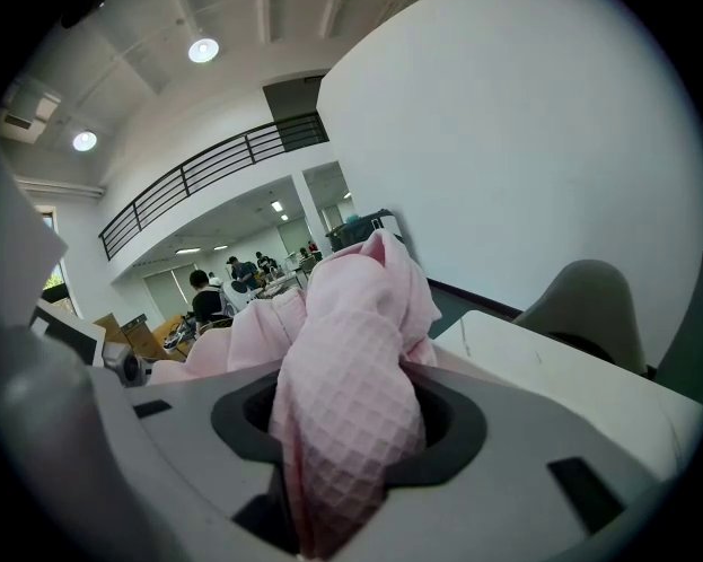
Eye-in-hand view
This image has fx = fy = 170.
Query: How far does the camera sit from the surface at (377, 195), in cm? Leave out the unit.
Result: 243.7
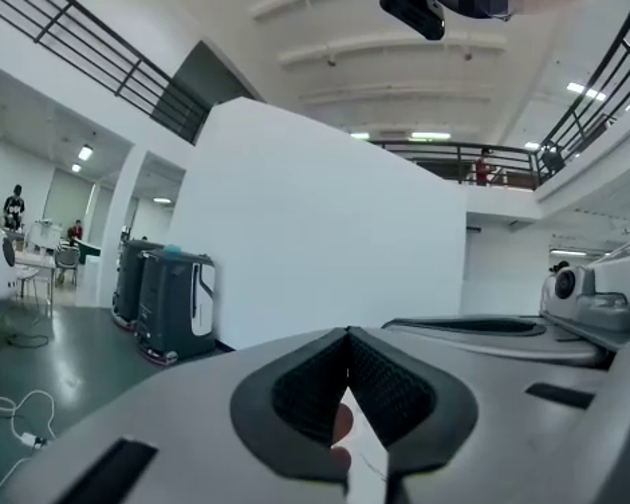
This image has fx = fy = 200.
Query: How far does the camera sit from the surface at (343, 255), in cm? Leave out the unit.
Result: 187.3
